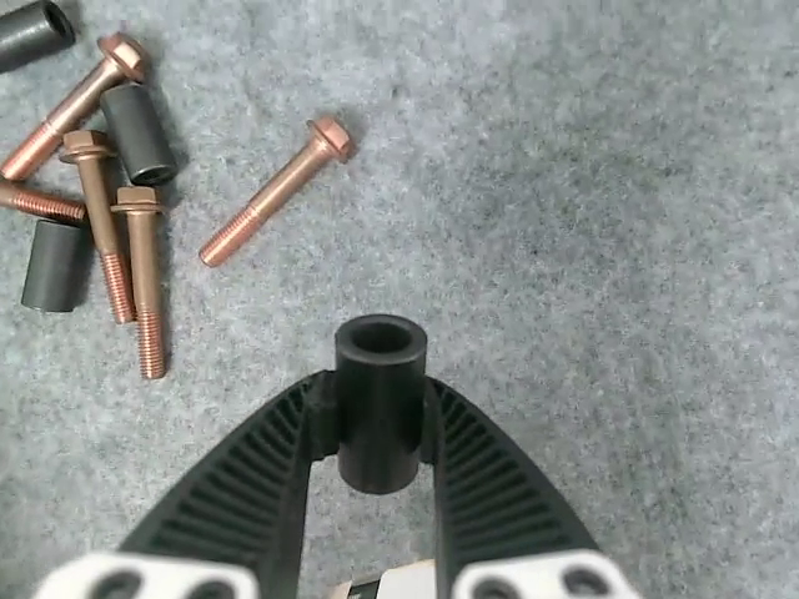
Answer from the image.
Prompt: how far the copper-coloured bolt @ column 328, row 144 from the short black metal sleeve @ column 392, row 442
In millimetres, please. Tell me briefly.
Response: Somewhere around 123 mm.

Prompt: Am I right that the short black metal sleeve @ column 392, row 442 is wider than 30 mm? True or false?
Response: False

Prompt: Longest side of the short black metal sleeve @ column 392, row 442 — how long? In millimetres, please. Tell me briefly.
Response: It's 41 mm long.

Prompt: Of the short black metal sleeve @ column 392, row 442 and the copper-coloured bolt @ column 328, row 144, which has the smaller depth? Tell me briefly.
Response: That's the short black metal sleeve.

